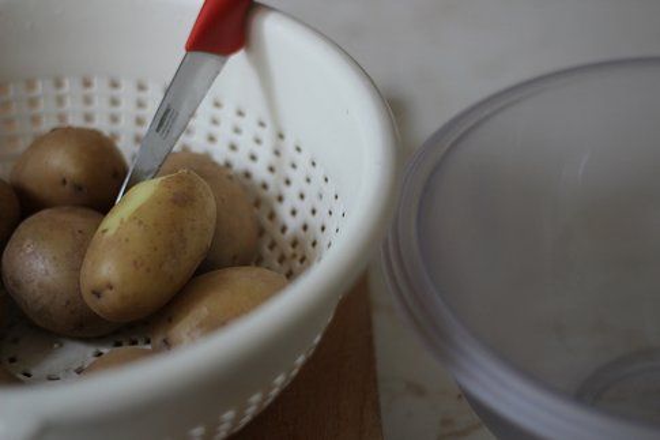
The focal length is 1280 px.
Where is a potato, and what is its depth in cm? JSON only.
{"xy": [149, 247], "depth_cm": 52.5}
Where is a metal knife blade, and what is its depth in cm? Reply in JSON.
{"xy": [173, 115], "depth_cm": 59.9}
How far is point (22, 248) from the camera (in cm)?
56.7
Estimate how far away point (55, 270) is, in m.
0.561
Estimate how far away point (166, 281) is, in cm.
53.0
